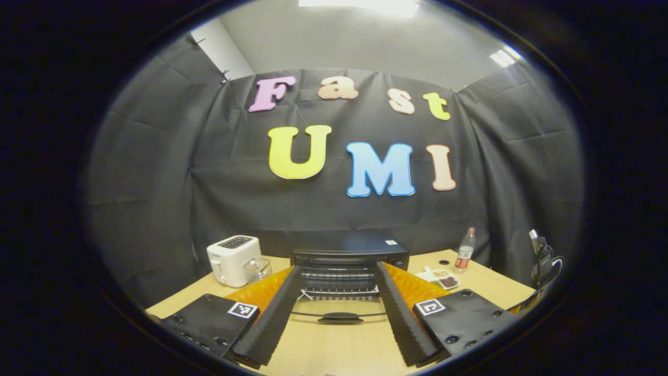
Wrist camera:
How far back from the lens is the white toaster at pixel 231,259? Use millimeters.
Somewhere near 447 mm.
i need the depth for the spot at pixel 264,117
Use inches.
Approximately 34.1 in.
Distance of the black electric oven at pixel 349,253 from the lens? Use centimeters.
The camera is 45.9 cm from the black electric oven at pixel 349,253.
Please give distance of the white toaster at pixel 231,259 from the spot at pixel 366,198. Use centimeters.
About 69.7 cm, straight-line.
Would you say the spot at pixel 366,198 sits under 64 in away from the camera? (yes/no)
yes
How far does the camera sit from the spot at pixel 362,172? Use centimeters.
It's 86.2 cm away.
